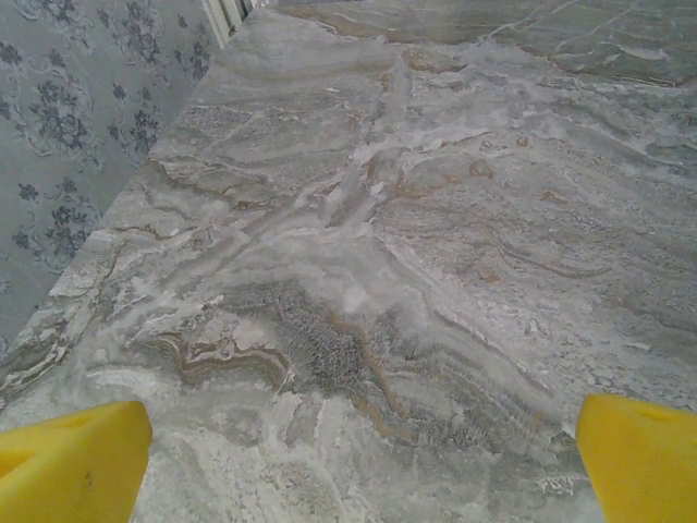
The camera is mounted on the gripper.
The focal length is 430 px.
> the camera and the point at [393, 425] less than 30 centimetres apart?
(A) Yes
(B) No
A
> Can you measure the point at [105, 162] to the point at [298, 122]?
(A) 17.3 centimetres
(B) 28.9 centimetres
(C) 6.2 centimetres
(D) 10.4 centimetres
A
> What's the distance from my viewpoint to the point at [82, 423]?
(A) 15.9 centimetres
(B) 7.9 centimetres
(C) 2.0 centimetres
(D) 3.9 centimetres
B
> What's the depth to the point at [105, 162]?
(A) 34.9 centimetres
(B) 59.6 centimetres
A
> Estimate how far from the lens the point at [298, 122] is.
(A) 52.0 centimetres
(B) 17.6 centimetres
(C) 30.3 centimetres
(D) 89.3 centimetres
C
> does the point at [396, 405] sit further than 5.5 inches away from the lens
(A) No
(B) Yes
B
